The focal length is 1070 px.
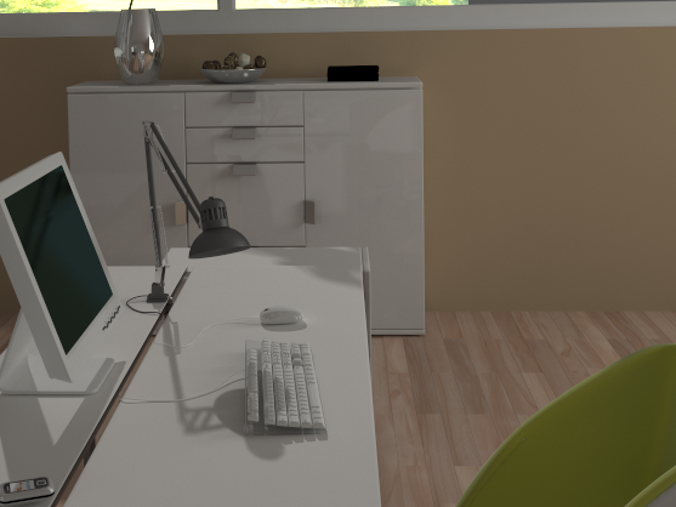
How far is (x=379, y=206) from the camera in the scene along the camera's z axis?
181 inches

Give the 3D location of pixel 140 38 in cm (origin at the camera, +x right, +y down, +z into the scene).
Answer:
(-85, -92, 448)

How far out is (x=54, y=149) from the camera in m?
4.93

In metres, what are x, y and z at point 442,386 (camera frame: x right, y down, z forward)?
(0.39, 0.48, 4.17)

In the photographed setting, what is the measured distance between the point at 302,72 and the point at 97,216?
113 cm

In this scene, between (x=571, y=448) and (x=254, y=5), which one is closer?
(x=571, y=448)

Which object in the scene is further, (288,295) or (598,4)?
(598,4)

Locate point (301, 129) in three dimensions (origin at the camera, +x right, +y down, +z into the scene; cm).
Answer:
(-15, -52, 452)

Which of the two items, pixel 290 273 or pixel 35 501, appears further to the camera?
pixel 290 273

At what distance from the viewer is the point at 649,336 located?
473 cm

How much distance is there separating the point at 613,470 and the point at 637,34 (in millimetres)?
3155

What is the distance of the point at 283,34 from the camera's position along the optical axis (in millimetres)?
4790

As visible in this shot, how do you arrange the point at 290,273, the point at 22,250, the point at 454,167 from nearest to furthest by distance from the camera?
the point at 22,250, the point at 290,273, the point at 454,167

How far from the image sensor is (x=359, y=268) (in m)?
3.07

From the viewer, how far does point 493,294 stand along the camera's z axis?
16.7ft

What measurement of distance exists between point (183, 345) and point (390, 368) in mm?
2027

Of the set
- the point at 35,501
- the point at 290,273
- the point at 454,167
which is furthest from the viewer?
the point at 454,167

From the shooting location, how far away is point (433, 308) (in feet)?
16.7

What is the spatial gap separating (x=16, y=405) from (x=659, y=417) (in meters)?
1.20

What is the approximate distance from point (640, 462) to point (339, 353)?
0.64 metres

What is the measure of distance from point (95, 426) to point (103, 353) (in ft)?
1.32

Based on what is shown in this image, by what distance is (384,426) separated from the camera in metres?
3.80

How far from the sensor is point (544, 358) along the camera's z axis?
447 cm
